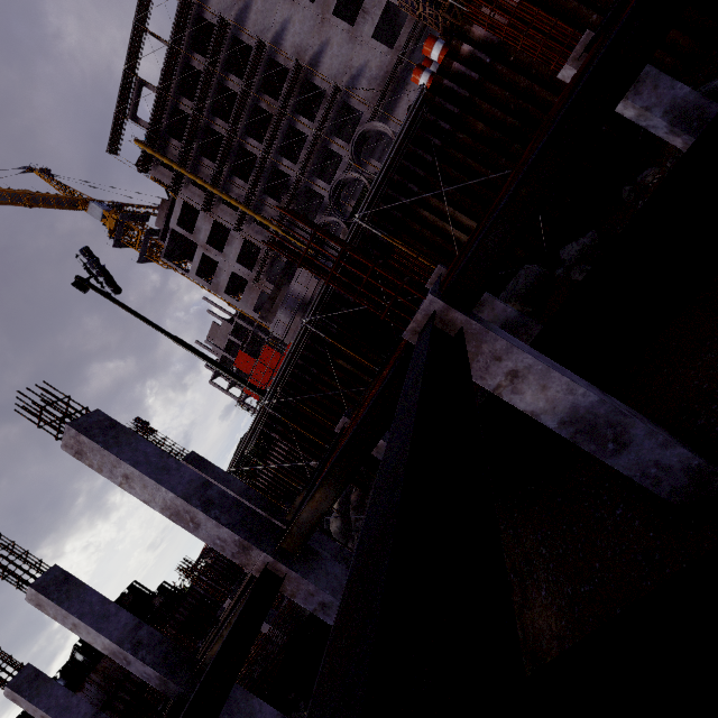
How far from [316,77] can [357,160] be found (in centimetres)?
2718

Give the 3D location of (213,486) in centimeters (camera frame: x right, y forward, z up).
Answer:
(-264, 653, -232)

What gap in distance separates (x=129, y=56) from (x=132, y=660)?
48.0 m

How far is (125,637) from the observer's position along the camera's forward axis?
26.6 feet

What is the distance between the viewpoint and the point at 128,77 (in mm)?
35781

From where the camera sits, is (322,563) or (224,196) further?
(224,196)

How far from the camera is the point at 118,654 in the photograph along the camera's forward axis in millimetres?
8047

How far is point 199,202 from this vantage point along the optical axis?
3909 centimetres

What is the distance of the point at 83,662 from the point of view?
2956 cm

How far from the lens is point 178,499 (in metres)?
6.06

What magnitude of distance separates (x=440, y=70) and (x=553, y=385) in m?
11.8

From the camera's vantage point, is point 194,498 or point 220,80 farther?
point 220,80

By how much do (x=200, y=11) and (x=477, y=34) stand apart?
3687 centimetres

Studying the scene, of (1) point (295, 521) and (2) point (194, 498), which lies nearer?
(1) point (295, 521)

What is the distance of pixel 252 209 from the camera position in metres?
38.0

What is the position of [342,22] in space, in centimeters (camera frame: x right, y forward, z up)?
(-141, 3117, 2917)

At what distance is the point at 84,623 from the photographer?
7973mm

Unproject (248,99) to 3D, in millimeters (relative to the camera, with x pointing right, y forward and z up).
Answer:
(-10696, 34750, 25139)

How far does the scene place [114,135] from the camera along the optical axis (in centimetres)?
3775

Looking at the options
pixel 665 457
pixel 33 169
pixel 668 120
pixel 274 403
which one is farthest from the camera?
pixel 33 169

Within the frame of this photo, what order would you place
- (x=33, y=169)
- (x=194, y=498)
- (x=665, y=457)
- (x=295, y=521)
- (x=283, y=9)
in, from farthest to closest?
(x=33, y=169), (x=283, y=9), (x=194, y=498), (x=295, y=521), (x=665, y=457)

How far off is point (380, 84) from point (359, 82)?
6.47 ft

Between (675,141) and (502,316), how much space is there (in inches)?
188
